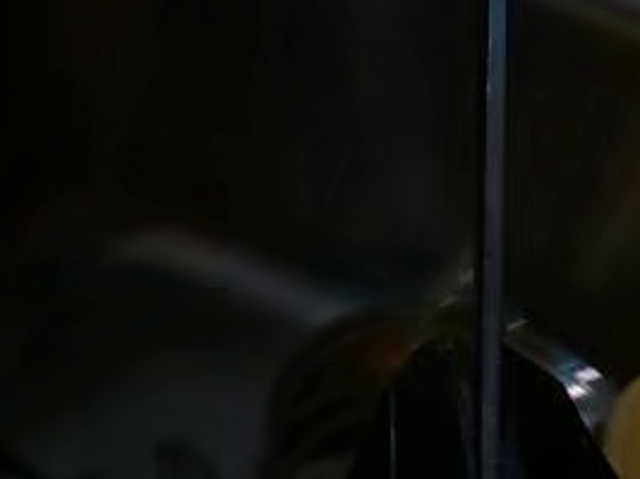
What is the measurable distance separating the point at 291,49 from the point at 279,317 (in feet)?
0.41

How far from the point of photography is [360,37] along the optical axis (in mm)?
387

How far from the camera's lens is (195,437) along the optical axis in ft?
1.30

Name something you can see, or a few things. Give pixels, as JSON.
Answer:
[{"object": "utensil", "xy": [492, 34]}]

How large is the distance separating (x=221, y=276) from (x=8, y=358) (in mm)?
100

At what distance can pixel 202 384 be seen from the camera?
1.358 ft

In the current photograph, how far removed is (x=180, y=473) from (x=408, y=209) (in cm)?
14.9

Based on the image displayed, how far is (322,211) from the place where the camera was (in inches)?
17.20

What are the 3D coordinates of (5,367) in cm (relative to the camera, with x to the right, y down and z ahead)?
(-12.6, 5.1, 39.1)

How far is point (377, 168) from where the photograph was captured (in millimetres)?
420

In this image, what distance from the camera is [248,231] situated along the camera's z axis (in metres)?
0.45

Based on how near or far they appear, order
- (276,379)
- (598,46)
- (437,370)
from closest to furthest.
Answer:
1. (437,370)
2. (598,46)
3. (276,379)

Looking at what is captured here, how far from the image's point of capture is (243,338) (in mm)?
432

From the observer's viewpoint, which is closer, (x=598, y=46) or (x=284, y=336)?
(x=598, y=46)

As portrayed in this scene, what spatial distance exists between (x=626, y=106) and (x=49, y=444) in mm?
263

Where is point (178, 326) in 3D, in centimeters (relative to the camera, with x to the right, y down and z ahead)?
(-6.3, 3.8, 42.8)

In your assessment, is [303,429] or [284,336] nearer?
[303,429]

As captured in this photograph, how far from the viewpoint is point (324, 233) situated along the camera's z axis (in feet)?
1.45
